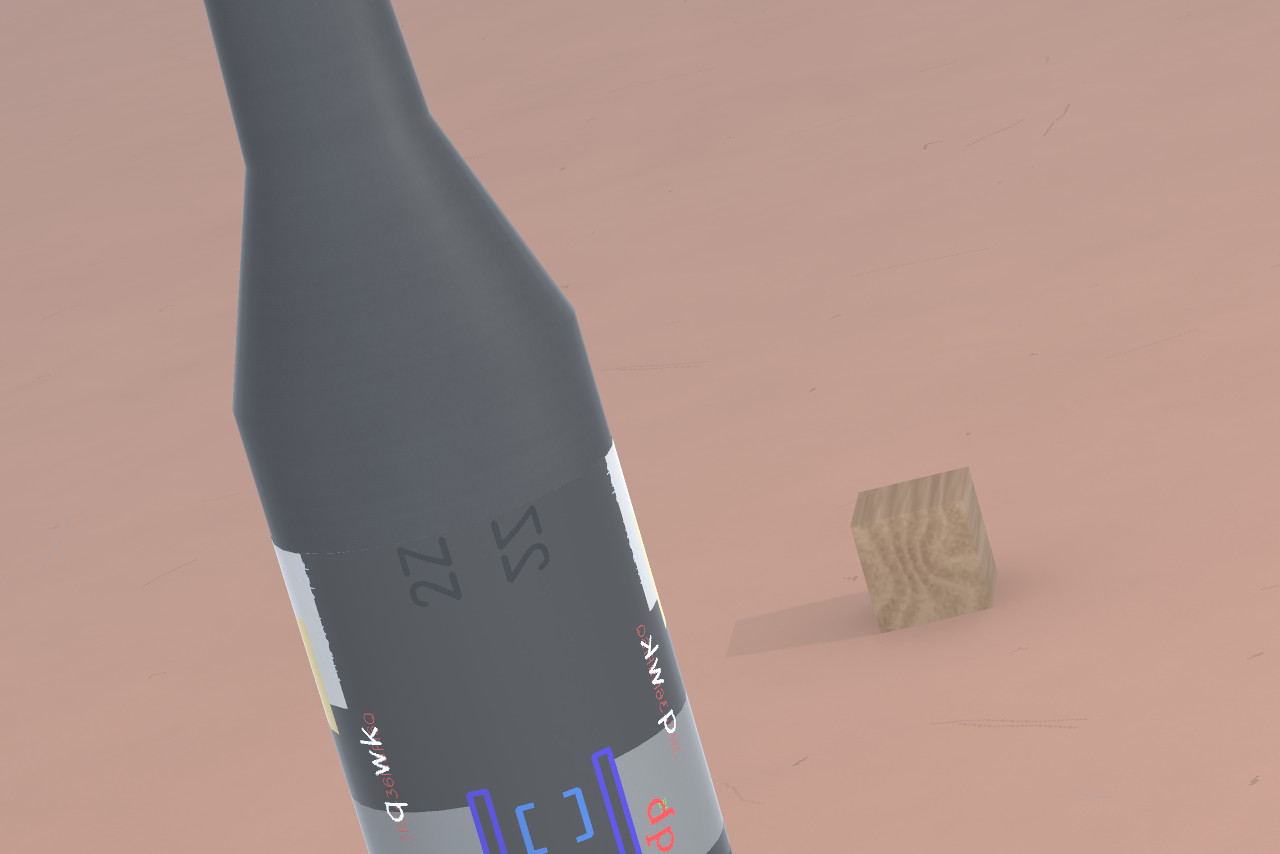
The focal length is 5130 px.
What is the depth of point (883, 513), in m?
1.110
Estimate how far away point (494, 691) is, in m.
0.846
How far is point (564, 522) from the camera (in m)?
0.847
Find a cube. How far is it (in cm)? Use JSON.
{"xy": [924, 550], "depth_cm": 110.7}
